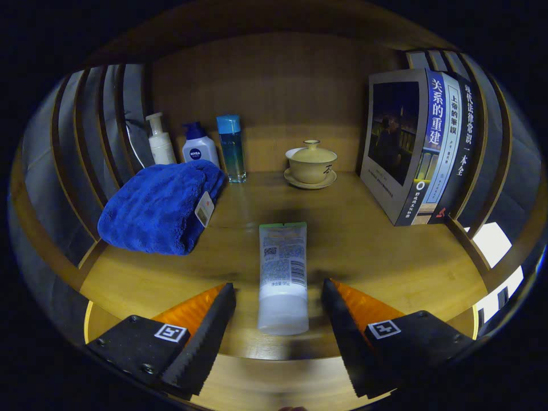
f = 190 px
For this image, determine the depth of the saucer at (311, 185). 0.298 metres.
Tell me the distance between the blue-capped lotion bottle at (200, 145) and the point at (389, 218). 0.347 metres.
What's the distance to the blue-capped lotion bottle at (200, 145) from the camera position? 0.317 metres.
I'd like to know the distance between the white pump bottle at (159, 140) and the saucer at (311, 185). 0.323 metres.
What depth does the camera see the folded blue towel at (159, 208) at? 0.203 metres.
How far away does the white tube at (282, 277) sit from the point where this was shot? 0.138 metres.
